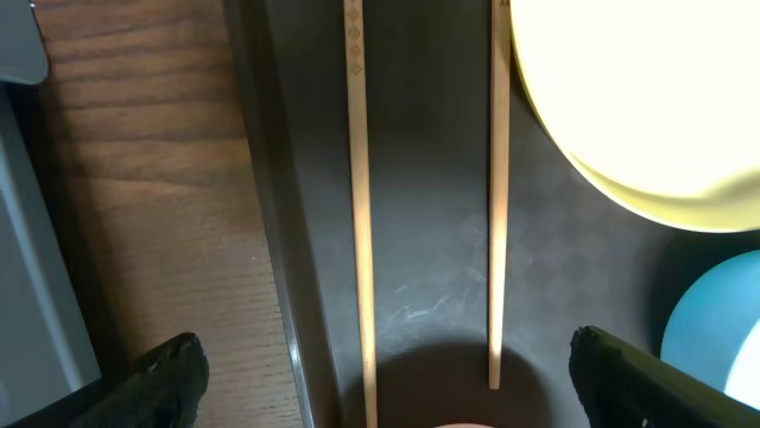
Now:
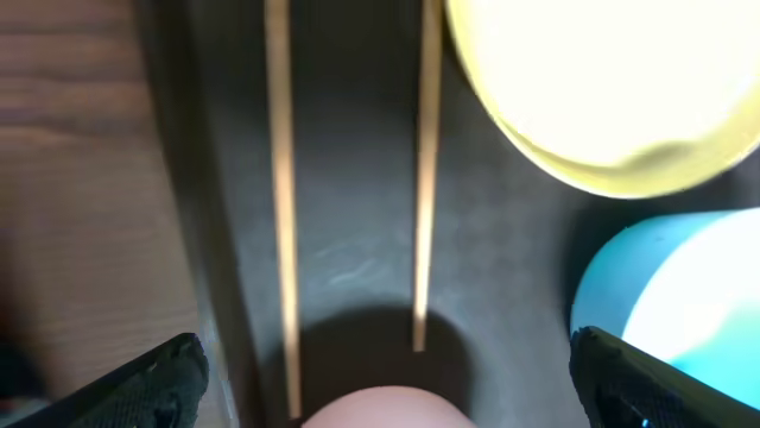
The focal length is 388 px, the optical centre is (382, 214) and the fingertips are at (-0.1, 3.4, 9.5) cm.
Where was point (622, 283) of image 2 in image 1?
[718, 321]
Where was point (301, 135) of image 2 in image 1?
[377, 182]
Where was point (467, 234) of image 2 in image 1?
[541, 272]
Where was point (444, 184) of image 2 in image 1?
[518, 221]
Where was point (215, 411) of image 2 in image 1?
out of view
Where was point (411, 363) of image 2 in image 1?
[487, 401]
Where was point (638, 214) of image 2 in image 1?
[731, 247]
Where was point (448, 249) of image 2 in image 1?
[522, 286]
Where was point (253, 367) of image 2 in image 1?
[334, 401]
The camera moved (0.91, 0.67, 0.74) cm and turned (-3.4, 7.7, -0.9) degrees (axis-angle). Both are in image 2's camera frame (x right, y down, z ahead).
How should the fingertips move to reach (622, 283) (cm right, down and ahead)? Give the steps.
In image 1: (718, 321)
Lens distortion: small
With the camera's turn undone = (718, 321) rotated by (3.4, -7.7, 0.9) degrees = (631, 292)
Parallax in x = 631 - 622 = 9 px, too small to triangulate
Depth by eye ~ 16.3 cm
Right of the camera = (x - centre x) * depth / focal length = (622 - 382) * 16.3 / 388 = 10.1 cm
Down from the camera = (y - centre y) * depth / focal length = (283 - 214) * 16.3 / 388 = 2.9 cm
Offset = (right, down, depth) - fingertips = (10.1, 2.9, 16.3) - (-0.1, 3.4, 9.5) = (10.2, -0.5, 6.8) cm
Between the fingers? no
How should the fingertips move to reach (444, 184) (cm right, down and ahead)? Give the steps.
In image 1: (518, 221)
Lens distortion: small
With the camera's turn undone = (518, 221) rotated by (3.4, -7.7, 0.9) degrees = (462, 200)
Parallax in x = 462 - 444 = 18 px
Pixels from centre = 462 - 382 = 80 px
Depth = (focal length * move right - pixels from centre * move ahead) / parallax = (388 * 0.91 - 80 * 0.74) / 18 = (353.08 - 59.2) / 18 = 293.88 / 18 = 16.3 cm
Right of the camera = (x - centre x) * depth / focal length = (444 - 382) * 16.3 / 388 = 2.6 cm
Down from the camera = (y - centre y) * depth / focal length = (184 - 214) * 16.3 / 388 = -1.3 cm
Offset = (right, down, depth) - fingertips = (2.6, -1.3, 16.3) - (-0.1, 3.4, 9.5) = (2.7, -4.7, 6.8) cm
Between the fingers? no
